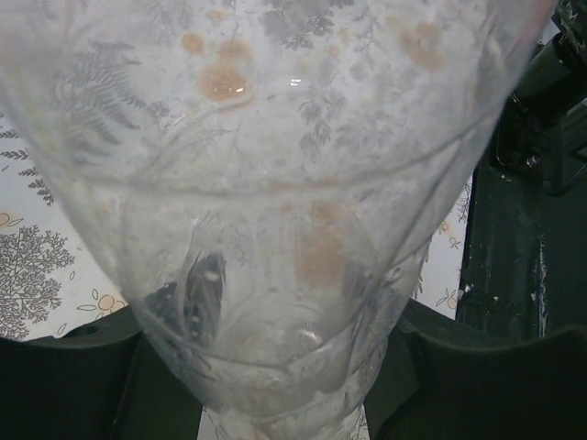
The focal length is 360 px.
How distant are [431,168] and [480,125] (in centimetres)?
7.6

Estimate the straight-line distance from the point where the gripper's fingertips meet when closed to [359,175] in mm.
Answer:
179

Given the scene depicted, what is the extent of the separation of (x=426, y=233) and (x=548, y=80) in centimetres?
19.1

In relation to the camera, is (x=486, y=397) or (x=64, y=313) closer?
(x=486, y=397)

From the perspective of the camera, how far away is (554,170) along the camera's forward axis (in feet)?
1.130

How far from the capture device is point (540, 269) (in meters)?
0.298

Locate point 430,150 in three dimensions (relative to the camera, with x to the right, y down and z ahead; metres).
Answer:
(0.131, -0.066, 0.326)

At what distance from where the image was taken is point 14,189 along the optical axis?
0.788 ft

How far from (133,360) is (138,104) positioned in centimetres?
27.0

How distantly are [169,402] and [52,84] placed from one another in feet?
0.940

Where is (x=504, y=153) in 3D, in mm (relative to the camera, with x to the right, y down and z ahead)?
(208, -67, 340)

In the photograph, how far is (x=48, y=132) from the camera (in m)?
0.268

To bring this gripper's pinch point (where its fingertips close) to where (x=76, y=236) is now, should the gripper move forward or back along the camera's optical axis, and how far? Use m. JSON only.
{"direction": "forward", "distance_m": 0.088}

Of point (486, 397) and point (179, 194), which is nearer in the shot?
point (486, 397)

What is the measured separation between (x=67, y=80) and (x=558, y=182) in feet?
1.450

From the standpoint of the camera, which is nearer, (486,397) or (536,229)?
(486,397)

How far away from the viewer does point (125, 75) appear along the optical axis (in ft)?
0.962

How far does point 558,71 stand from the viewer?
0.322 meters

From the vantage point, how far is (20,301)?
0.215 m

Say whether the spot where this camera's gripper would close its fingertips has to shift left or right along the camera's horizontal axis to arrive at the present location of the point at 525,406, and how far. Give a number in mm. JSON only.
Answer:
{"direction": "right", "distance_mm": 29}

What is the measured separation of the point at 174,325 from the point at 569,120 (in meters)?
0.456

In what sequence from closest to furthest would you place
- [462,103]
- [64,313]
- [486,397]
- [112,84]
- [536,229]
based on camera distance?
[486,397], [64,313], [112,84], [536,229], [462,103]

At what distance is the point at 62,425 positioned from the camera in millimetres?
50

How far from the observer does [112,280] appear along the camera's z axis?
0.231 meters

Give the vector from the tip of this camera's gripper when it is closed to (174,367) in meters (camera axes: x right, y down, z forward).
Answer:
(-0.026, 0.017, -0.062)

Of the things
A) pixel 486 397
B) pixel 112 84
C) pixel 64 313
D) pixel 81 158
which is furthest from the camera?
pixel 112 84

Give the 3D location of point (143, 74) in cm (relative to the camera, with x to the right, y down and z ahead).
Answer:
(-11.9, -12.4, 29.8)
